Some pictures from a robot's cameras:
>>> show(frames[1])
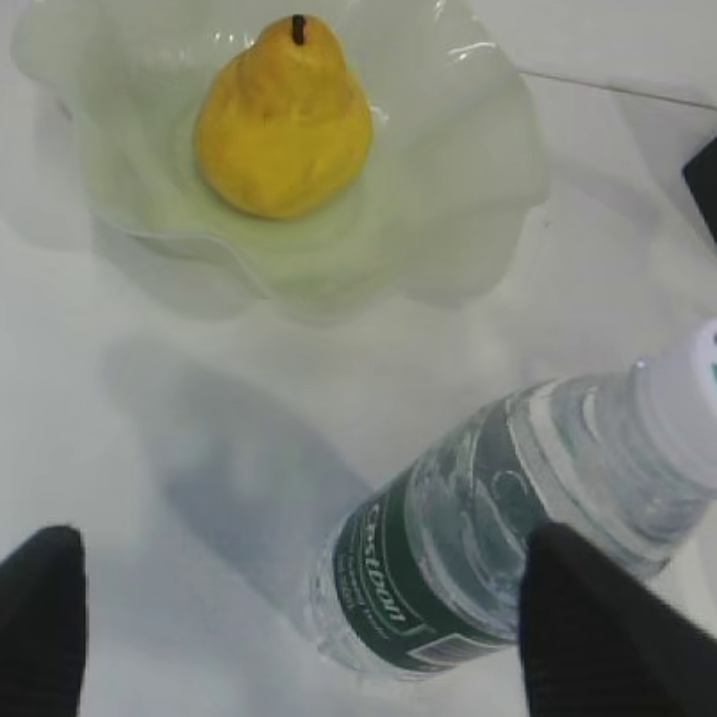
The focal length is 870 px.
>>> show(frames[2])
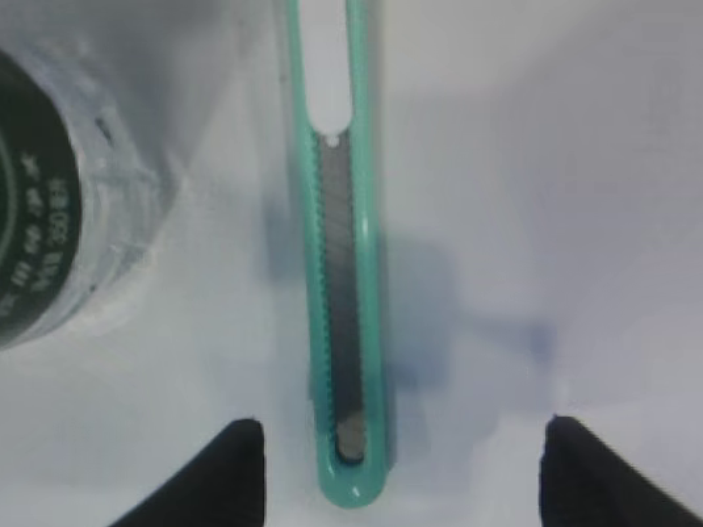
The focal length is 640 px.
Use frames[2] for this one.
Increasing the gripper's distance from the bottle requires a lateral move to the right.
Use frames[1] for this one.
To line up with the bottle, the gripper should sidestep right.
